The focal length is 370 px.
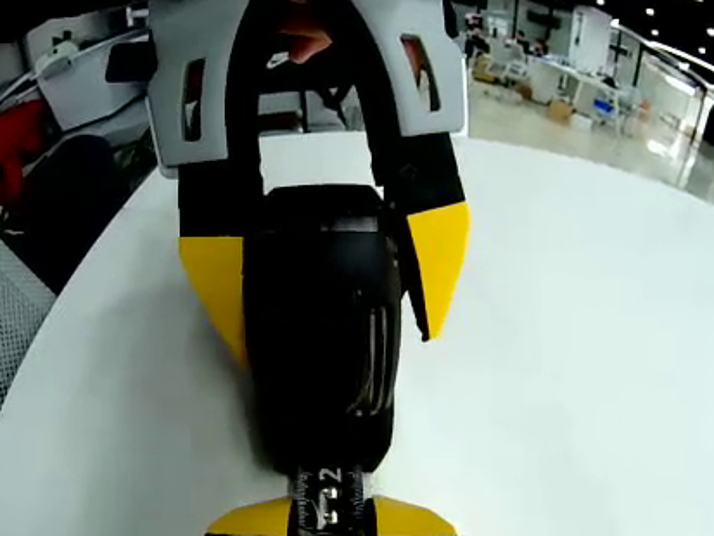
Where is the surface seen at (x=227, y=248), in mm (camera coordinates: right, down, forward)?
(-38, -7, 104)

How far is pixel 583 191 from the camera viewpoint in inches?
13.67

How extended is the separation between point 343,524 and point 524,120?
3.671 meters

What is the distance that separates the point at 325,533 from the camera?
0.320 feet

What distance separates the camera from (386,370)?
0.325ft

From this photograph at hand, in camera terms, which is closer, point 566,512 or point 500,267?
point 566,512

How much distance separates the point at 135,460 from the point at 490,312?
197mm

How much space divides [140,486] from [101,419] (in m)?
0.045

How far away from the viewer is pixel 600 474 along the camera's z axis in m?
0.122

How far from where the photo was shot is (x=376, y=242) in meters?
0.096

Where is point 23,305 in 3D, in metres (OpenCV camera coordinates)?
(-0.242, 0.016, 0.185)

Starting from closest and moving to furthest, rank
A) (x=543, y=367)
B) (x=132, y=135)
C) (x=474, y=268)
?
(x=543, y=367), (x=474, y=268), (x=132, y=135)

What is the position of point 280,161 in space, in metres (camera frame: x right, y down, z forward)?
(-0.080, -0.117, 0.380)

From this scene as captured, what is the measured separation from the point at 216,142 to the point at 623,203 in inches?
16.97

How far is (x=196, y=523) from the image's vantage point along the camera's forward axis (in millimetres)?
105

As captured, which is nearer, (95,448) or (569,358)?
(95,448)

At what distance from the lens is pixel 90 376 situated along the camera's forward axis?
15.3 centimetres

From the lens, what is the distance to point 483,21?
3.890 m

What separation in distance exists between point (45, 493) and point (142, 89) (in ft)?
4.651

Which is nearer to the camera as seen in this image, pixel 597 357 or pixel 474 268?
pixel 597 357

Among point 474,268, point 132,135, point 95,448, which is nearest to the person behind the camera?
point 95,448

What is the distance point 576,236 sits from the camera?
10.66 inches

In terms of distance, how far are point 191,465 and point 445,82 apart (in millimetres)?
169
